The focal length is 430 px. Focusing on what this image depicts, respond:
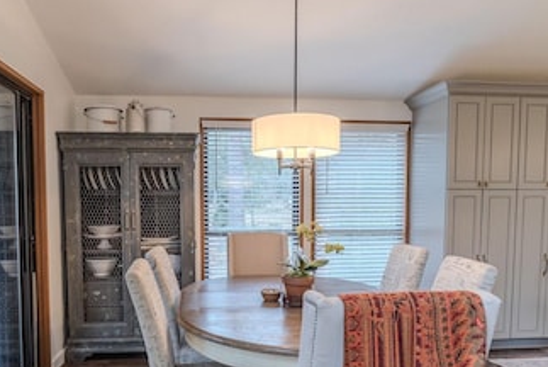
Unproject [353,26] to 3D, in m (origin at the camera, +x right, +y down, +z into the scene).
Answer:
(0.53, -1.07, 3.23)

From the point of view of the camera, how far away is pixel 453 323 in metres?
1.12

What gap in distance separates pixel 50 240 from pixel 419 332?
9.26ft

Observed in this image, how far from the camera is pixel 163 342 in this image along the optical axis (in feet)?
5.50

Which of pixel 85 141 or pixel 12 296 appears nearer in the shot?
pixel 12 296

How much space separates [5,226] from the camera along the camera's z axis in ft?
8.43

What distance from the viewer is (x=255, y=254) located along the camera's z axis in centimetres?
319

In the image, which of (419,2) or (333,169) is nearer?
(419,2)

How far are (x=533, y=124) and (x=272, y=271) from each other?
2.49 m

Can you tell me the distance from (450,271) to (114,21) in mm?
2608

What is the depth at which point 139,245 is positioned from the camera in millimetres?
3371

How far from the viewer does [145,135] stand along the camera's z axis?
11.1 ft

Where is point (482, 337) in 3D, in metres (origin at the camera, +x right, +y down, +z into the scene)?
(0.55, 0.42, 1.15)

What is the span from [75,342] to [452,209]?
129 inches

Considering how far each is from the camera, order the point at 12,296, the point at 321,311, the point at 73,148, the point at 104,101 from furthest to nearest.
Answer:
the point at 104,101 > the point at 73,148 > the point at 12,296 > the point at 321,311

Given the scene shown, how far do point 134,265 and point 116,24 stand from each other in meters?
1.97

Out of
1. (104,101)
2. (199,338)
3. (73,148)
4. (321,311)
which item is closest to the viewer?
(321,311)

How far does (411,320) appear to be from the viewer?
1099 millimetres

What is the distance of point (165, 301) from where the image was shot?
2217 mm

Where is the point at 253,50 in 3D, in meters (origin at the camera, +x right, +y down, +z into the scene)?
(-0.18, -0.99, 3.42)

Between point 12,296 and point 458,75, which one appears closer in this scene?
point 12,296

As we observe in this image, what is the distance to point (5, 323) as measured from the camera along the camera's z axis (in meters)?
2.51

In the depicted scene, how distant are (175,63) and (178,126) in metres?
0.66
